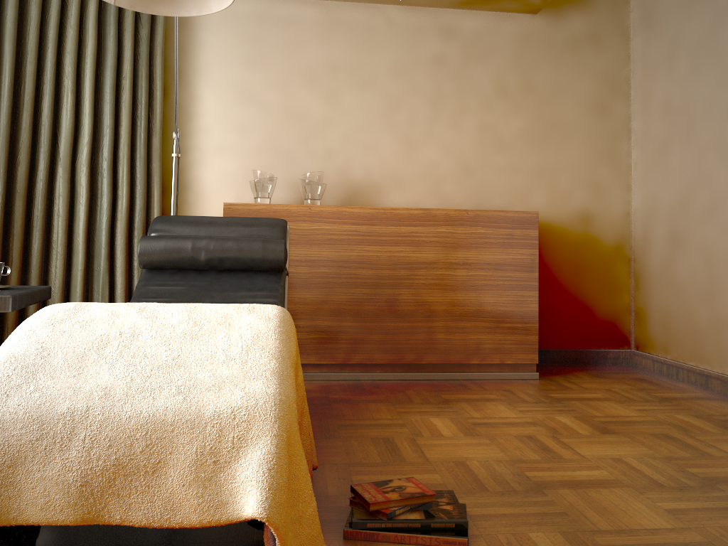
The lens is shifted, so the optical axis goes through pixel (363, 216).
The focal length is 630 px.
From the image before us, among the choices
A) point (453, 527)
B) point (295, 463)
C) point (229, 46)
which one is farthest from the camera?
point (229, 46)

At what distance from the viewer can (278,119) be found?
146 inches

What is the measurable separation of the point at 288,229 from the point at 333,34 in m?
1.56

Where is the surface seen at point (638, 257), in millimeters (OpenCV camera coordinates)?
(1678, 252, 3845)

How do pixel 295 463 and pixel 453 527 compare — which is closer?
pixel 295 463

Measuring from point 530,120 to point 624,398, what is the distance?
1.74m

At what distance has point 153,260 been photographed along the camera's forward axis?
2.41 meters

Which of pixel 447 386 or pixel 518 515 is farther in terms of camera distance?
pixel 447 386

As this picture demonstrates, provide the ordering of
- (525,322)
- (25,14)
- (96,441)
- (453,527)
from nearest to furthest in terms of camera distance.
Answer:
(96,441) < (453,527) < (25,14) < (525,322)

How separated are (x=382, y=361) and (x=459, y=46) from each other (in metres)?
1.96

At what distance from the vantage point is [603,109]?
3944 millimetres

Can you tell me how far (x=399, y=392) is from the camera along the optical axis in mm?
2971

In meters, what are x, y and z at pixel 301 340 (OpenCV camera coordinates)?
(-0.32, 0.63, 3.20)

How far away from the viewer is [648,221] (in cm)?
375

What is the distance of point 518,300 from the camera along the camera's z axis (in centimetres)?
335

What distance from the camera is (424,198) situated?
3.77 meters

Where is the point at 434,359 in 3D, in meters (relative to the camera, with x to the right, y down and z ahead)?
(0.37, 0.75, 3.28)

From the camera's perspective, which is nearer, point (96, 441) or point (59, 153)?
point (96, 441)

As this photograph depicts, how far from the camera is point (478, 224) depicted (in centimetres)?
335

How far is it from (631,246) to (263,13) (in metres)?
2.66

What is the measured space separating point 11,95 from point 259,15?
1473 millimetres

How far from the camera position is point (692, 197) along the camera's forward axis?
335cm

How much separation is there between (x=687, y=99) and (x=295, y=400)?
305 centimetres
